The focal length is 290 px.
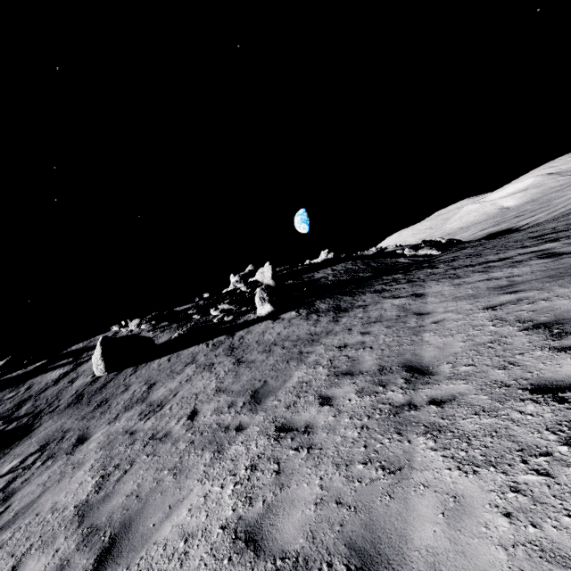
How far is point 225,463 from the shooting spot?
5172 millimetres

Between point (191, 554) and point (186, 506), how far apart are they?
1.10m

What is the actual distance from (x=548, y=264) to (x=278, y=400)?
9.50 m

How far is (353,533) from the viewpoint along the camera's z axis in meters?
2.78

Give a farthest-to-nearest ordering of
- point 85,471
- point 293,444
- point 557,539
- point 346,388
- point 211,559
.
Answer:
point 85,471 > point 346,388 > point 293,444 > point 211,559 > point 557,539

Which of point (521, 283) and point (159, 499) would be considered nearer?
point (159, 499)

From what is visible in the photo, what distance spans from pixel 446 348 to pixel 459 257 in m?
16.5

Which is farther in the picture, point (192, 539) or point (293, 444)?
point (293, 444)

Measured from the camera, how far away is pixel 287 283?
98.3ft

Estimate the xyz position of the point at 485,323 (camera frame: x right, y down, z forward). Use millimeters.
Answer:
(4415, 836, 6293)

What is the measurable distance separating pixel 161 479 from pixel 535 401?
6.21 m

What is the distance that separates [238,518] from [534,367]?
179 inches

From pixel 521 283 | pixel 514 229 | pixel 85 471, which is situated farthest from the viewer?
pixel 514 229

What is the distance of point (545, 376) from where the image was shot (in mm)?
3783

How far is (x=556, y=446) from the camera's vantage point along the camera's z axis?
2699mm

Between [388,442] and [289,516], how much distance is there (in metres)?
1.58

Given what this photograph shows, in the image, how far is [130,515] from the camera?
15.7ft

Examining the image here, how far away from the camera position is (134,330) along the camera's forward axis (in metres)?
22.1

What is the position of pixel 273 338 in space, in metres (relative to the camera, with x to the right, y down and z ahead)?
(-0.56, 2.47, 13.28)

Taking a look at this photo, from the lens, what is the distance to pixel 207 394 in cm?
900

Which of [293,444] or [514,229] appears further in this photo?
[514,229]

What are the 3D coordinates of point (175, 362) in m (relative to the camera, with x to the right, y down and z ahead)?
(-5.53, 3.87, 14.33)

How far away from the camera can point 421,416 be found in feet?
13.6
